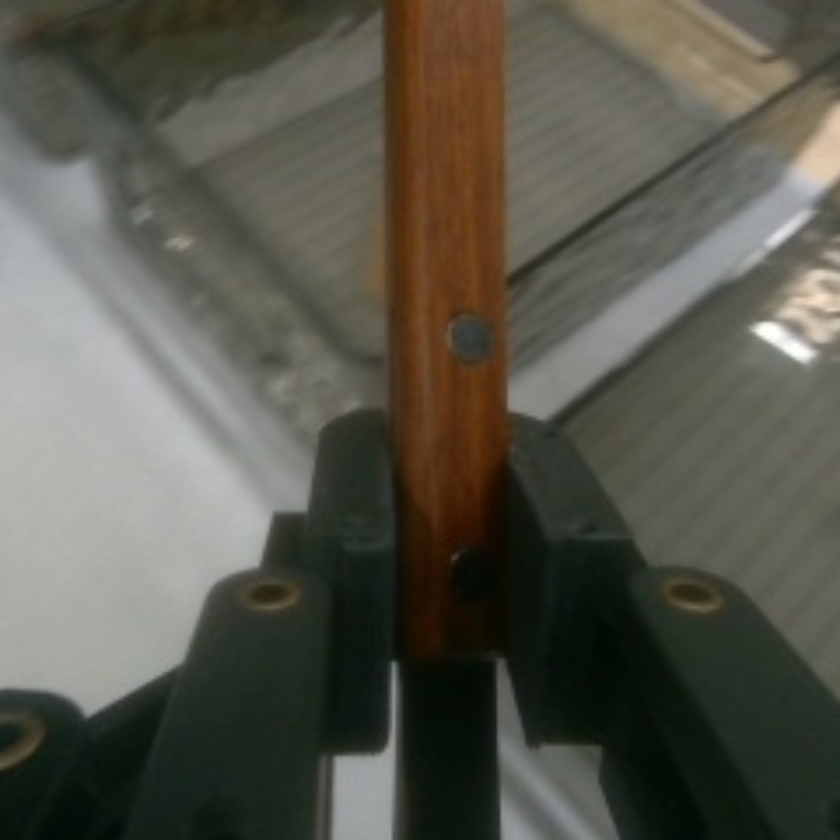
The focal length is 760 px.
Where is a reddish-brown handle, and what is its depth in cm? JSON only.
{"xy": [439, 589], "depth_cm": 7.6}
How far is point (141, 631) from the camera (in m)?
0.218
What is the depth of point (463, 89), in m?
0.079
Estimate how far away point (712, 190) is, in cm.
26.9
